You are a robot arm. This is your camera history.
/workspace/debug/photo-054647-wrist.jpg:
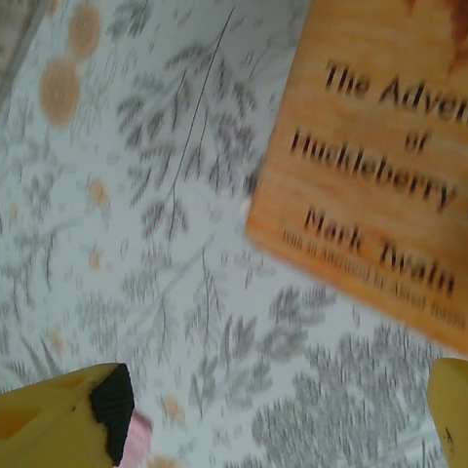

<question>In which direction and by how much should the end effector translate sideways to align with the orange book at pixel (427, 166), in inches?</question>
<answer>Best guess: 1.7 in right.</answer>
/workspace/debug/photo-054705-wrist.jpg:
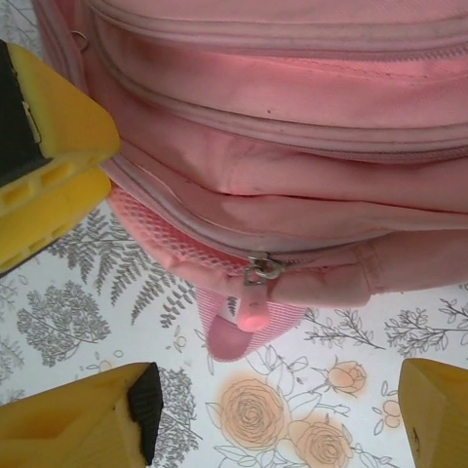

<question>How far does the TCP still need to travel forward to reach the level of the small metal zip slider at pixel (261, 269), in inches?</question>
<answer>Approx. 2.5 in.</answer>
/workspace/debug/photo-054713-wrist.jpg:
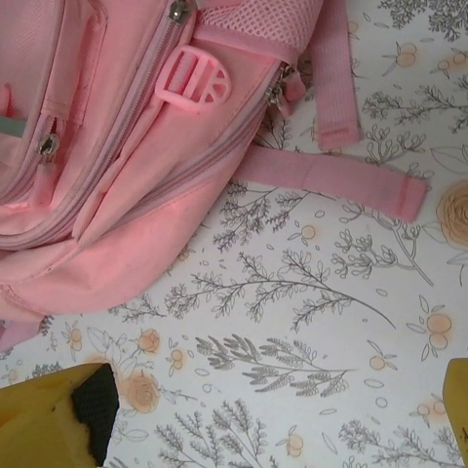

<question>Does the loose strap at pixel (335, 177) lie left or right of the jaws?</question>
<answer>The answer is right.</answer>
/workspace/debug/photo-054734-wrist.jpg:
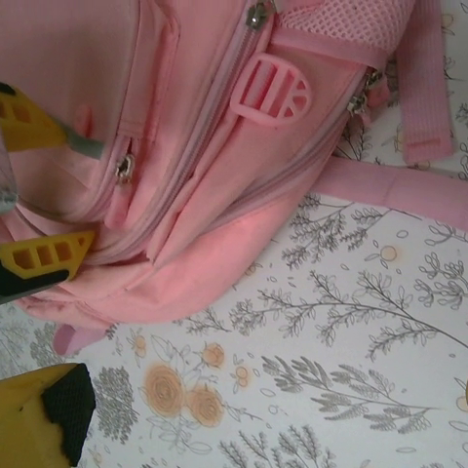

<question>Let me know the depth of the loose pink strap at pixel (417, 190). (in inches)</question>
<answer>Approximately 8.6 in.</answer>
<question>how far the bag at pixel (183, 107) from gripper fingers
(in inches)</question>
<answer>Looks like 6.0 in.</answer>
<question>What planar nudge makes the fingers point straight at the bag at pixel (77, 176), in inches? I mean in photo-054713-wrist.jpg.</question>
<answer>Roughly 4.4 in left and 0.4 in up.</answer>
